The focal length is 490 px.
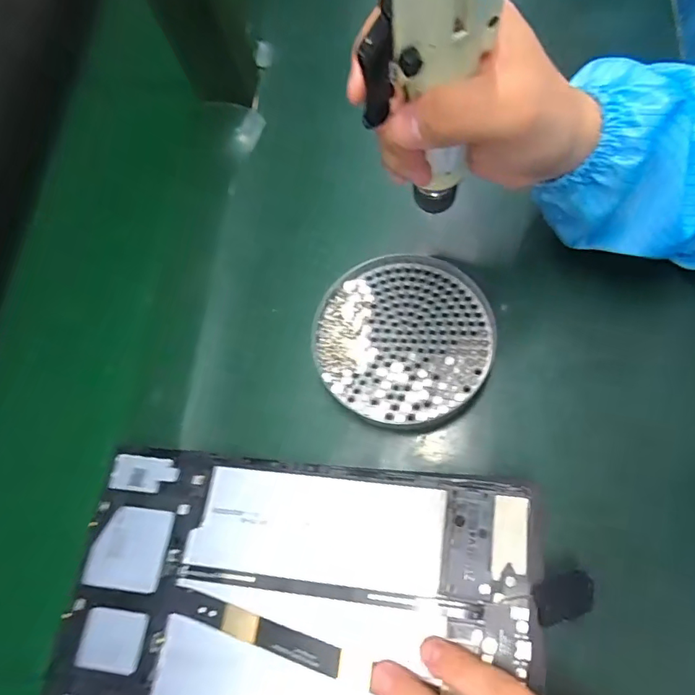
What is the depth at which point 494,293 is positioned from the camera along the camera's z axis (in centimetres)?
33.1

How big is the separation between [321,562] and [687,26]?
81.2 cm

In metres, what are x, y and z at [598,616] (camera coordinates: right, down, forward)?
(0.140, 0.151, 0.250)

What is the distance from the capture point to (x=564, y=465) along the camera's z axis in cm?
28.7

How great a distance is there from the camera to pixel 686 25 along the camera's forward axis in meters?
0.628

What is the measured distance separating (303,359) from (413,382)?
0.255 ft

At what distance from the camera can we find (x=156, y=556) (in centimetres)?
27.3

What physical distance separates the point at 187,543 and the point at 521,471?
195mm

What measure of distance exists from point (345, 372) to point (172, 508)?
125mm

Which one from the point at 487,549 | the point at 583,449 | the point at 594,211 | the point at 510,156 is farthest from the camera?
the point at 583,449

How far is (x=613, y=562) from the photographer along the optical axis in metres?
0.262

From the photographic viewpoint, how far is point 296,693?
23.3 cm

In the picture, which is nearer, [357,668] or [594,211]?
[357,668]

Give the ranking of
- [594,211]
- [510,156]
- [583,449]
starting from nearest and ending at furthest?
1. [510,156]
2. [594,211]
3. [583,449]

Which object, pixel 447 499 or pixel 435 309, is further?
pixel 435 309

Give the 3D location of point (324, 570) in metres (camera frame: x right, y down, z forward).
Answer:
(-0.011, 0.117, 0.252)

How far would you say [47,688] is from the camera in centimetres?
25.9

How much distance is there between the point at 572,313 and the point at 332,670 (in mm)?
259

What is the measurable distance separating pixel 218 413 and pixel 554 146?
9.69 inches

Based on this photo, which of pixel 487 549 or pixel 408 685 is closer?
pixel 408 685

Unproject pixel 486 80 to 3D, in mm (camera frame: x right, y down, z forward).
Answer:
(57, -106, 197)

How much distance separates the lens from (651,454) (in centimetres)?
28.2

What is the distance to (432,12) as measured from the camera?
0.168 metres
